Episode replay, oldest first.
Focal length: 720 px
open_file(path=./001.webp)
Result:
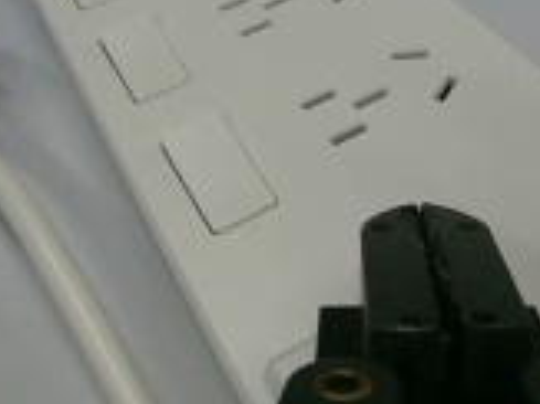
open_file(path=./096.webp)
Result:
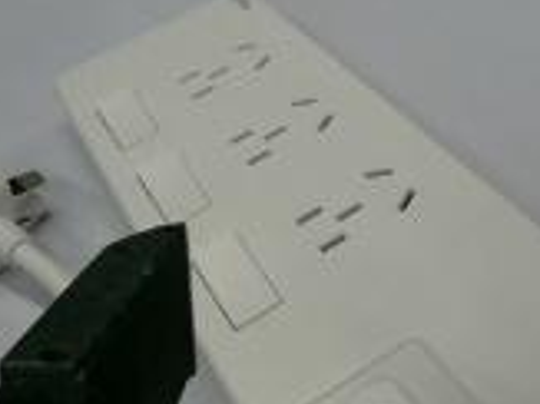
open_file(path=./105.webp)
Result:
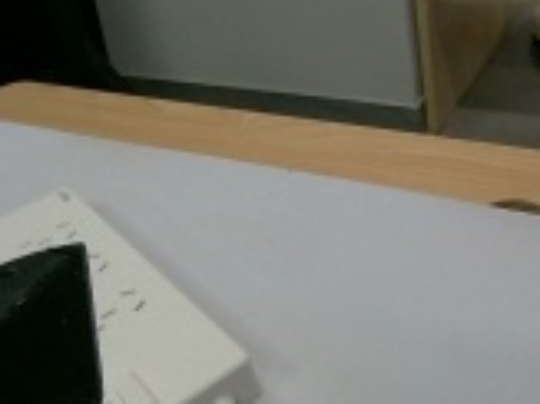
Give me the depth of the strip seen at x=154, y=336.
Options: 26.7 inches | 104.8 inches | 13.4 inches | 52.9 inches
13.4 inches
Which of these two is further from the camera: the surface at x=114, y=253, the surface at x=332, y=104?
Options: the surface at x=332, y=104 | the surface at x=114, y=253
the surface at x=332, y=104
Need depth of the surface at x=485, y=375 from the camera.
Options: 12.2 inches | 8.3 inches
12.2 inches
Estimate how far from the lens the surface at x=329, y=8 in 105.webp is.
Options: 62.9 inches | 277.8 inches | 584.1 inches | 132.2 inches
62.9 inches
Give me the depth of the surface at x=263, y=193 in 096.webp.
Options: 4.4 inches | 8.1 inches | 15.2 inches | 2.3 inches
8.1 inches
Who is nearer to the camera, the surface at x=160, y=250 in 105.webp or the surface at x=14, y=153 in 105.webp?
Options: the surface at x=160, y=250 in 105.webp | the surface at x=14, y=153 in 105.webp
the surface at x=160, y=250 in 105.webp
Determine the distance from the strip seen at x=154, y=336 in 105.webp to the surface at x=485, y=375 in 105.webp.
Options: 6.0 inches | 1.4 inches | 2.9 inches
6.0 inches
